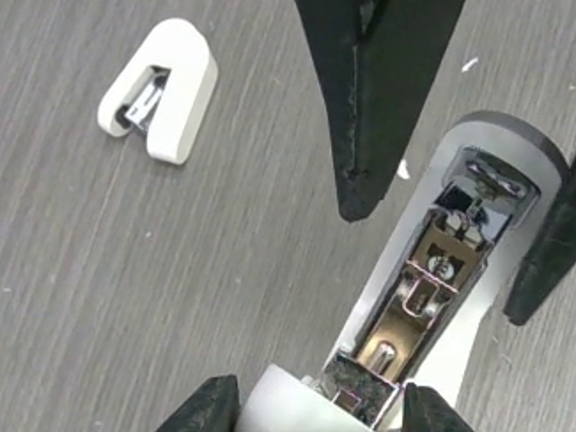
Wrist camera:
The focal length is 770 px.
Question: Looking at this photo, is pixel (374, 27) or the shorter stapler at (158, 91) farther from where the picture was taken?
Answer: The shorter stapler at (158, 91)

Question: Quick one: depth of pixel (160, 234)? Measure in m.
Answer: ~0.392 meters

Question: So is pixel (217, 77) further from the camera than 0.6 meters, would you say? Return a boolean.
Answer: False

Question: Range to pixel (215, 151)? Measure in m.
Answer: ~0.400 meters

Question: So how far away from us is pixel (202, 54) in this picture? Measure in m.
Answer: ~0.390 meters

Question: What's the depth of pixel (171, 192) in this frame? Measure in m.
Answer: ~0.398 meters

Question: Based on this photo, what's the distance between pixel (273, 241) and the shorter stapler at (158, 91)? Measure in m.
Answer: ~0.094 meters

